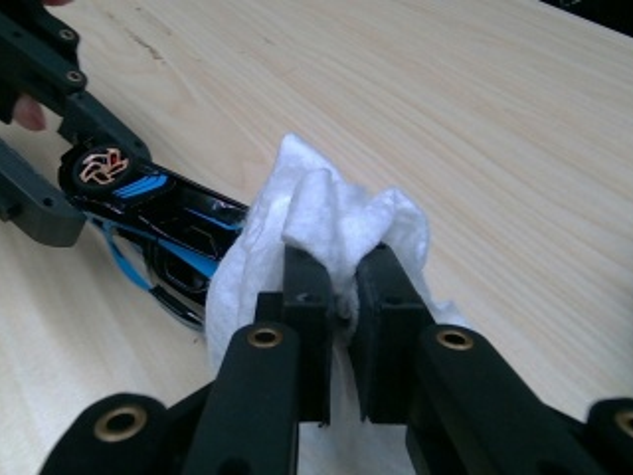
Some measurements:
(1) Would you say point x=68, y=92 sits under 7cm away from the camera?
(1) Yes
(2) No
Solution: 2
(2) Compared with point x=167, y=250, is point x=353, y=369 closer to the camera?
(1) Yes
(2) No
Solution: 1
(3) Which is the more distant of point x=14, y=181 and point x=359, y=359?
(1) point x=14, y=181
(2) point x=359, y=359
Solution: 1
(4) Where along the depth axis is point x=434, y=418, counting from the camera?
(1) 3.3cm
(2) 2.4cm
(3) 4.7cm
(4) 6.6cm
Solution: 4
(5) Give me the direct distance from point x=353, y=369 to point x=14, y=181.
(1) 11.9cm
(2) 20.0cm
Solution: 1
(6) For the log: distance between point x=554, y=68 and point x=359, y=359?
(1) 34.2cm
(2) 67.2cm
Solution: 1
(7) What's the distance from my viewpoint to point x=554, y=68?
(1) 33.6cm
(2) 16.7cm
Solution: 1
